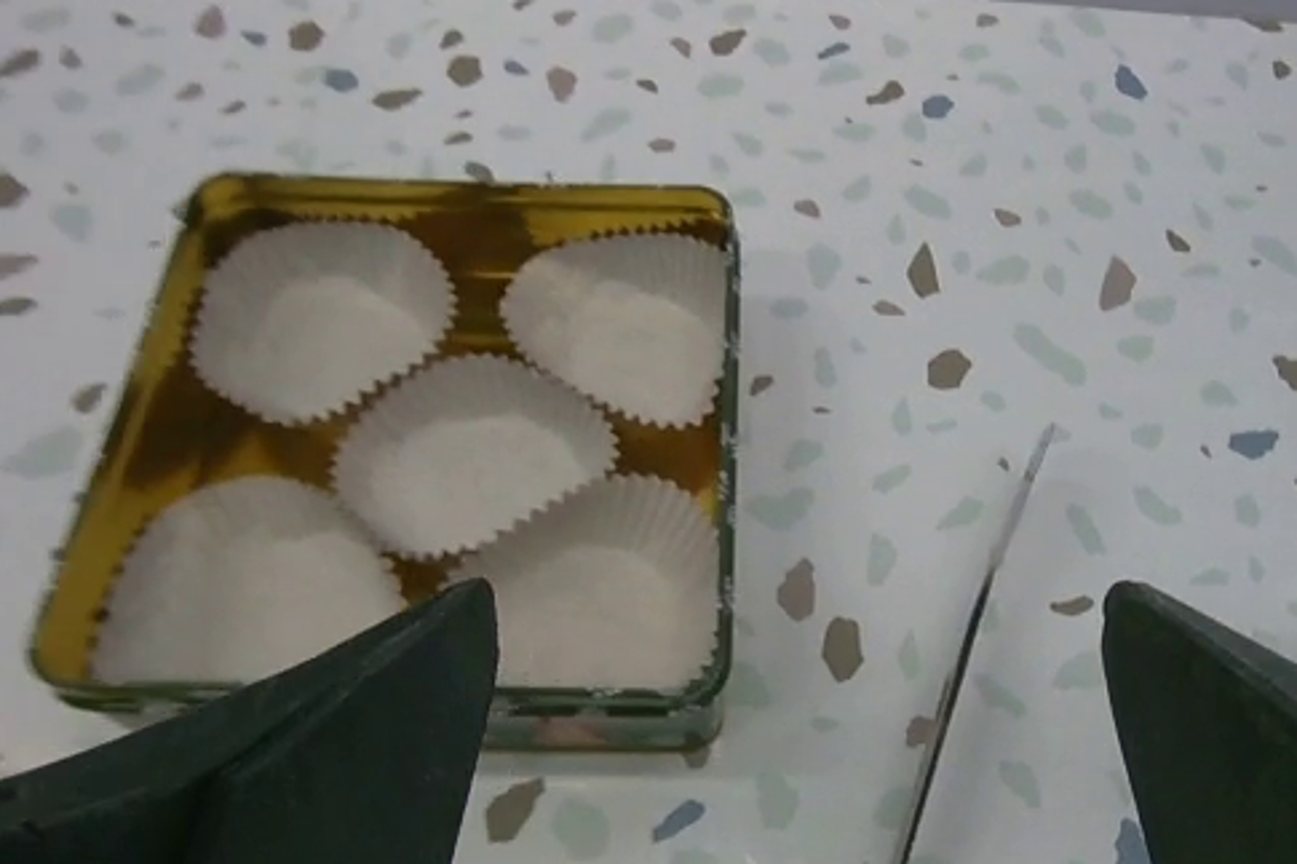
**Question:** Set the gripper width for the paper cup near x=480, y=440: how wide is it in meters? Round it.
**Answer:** About 0.07 m

